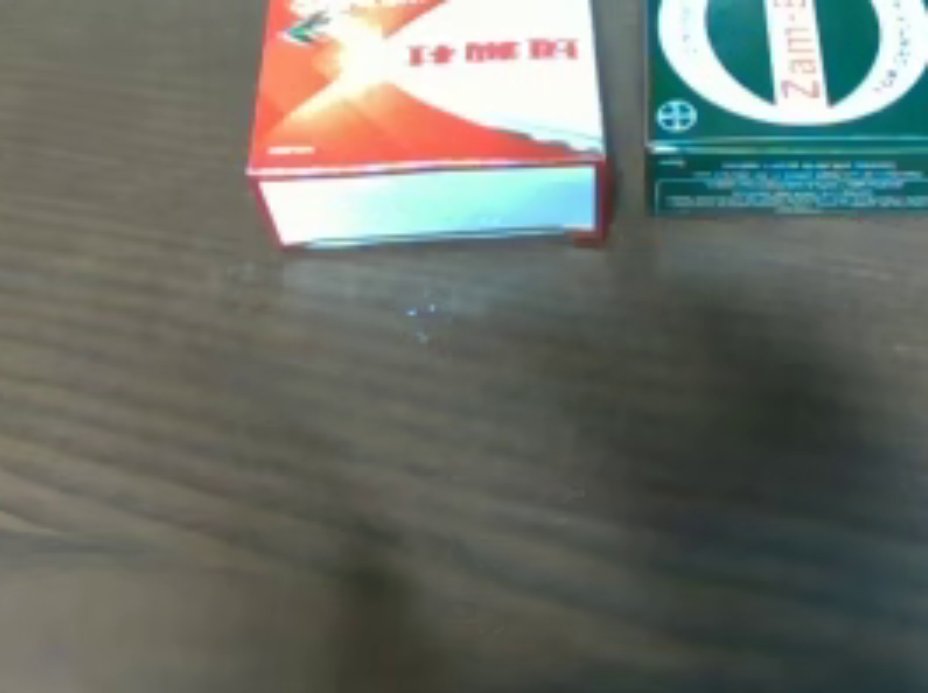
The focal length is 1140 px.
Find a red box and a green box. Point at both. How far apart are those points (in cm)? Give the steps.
Red box: at (432, 138), depth ≈ 22.6 cm
Green box: at (807, 99), depth ≈ 22.6 cm
Difference across the image ≈ 7.5 cm
Depth difference = 22.6 − 22.6 = 0.0 cm
Straight-line distance = √(difference across the image² + depth difference²) = √(7.5² + 0.0²) = 7.5 cm
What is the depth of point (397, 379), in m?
0.23
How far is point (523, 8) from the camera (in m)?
0.24
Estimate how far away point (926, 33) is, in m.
0.23
